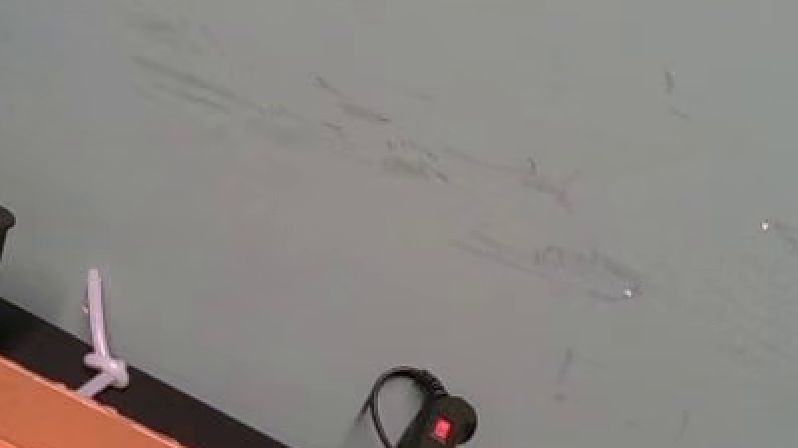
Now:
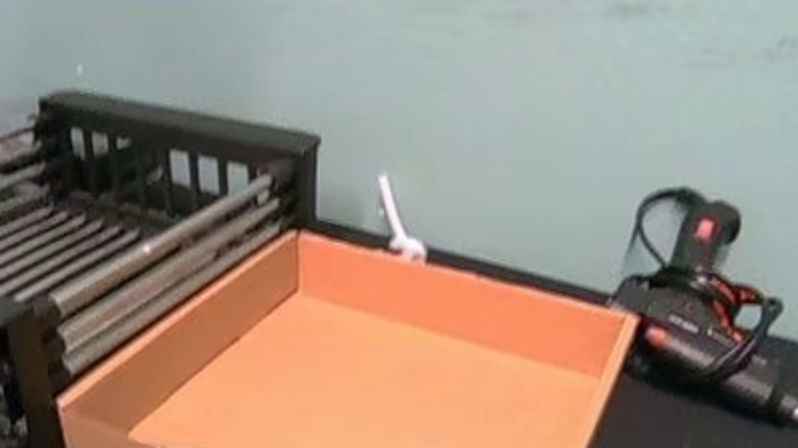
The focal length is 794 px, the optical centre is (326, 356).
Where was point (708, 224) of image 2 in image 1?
[445, 424]
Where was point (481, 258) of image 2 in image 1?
[193, 392]
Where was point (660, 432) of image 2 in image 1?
out of view
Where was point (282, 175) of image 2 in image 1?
out of view
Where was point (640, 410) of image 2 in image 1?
out of view
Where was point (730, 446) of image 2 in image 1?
out of view
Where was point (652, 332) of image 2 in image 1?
out of view
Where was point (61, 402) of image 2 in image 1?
out of view
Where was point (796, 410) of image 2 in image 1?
out of view
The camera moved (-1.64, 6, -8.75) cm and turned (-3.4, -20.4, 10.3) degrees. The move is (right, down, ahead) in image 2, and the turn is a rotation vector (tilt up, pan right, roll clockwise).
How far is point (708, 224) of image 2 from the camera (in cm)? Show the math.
Match in image 1: (445, 424)
Lens distortion: small
Corrected for the turn = (445, 424) rotated by (3.4, 20.4, -10.3) degrees = (770, 329)
Disparity in y = 329 - 224 = 105 px
Pixels from centre = 329 - 356 = -27 px
Depth = (focal length * move down - pixels from centre * move ahead) / disparity = (794 * 6 - (-27) * (-8.75)) / 105 = (4764 - 236.25) / 105 = 4527.75 / 105 = 43.1 cm
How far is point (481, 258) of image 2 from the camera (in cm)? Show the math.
Match in image 1: (193, 392)
Lens distortion: small
Corrected for the turn = (193, 392) rotated by (3.4, 20.4, -10.3) degrees = (482, 342)
Disparity in y = 342 - 258 = 84 px
Pixels from centre = 342 - 356 = -14 px
Depth = (focal length * move down - pixels from centre * move ahead) / disparity = (794 * 6 - (-14) * (-8.75)) / 84 = (4764 - 122.5) / 84 = 4641.5 / 84 = 55.3 cm
